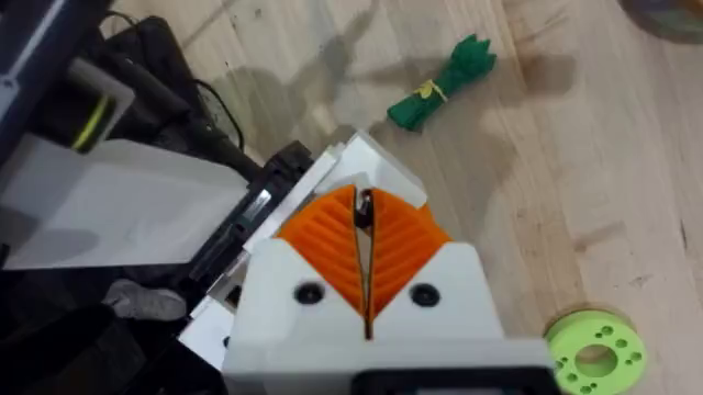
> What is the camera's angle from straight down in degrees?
About 19 deg
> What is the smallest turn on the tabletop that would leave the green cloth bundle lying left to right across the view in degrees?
About 44 deg
